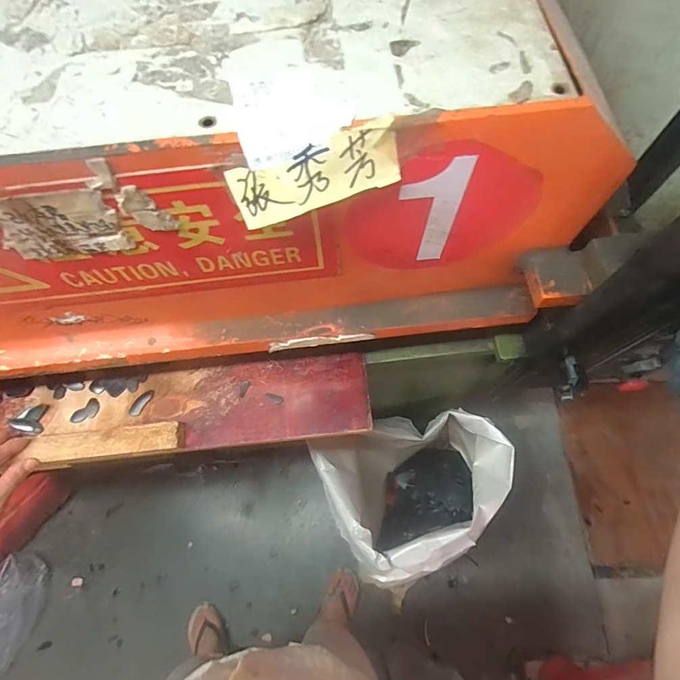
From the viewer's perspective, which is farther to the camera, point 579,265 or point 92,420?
point 92,420

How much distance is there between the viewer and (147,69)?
0.824 feet

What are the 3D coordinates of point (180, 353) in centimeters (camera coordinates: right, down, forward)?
(-17.1, 1.4, 44.4)

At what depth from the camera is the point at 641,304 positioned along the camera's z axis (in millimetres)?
323

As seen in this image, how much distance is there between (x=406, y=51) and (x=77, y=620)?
1570 mm

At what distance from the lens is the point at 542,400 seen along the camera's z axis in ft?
4.35

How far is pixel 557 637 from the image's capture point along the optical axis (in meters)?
1.12

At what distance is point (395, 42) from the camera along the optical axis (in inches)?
10.08

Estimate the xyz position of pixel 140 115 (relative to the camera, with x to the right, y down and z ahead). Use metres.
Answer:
(-0.116, -0.131, 0.240)

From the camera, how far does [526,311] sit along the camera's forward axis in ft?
1.45

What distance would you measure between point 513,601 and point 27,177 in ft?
4.60

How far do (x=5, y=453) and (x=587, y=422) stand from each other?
1423 millimetres

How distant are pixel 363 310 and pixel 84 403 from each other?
14.55 inches

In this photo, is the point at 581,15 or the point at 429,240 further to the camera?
the point at 581,15

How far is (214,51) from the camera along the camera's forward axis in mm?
256

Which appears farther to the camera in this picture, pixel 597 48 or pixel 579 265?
pixel 597 48

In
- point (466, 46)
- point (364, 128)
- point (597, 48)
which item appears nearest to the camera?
point (364, 128)

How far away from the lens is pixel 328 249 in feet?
1.10

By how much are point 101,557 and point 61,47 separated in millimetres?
1429

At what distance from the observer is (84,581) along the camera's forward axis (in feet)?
4.04

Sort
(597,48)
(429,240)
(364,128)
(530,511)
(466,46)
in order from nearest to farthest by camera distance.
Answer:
(364,128)
(466,46)
(429,240)
(597,48)
(530,511)

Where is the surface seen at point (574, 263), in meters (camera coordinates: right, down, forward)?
(0.211, -0.068, 0.371)

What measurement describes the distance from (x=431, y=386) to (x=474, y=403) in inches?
26.36
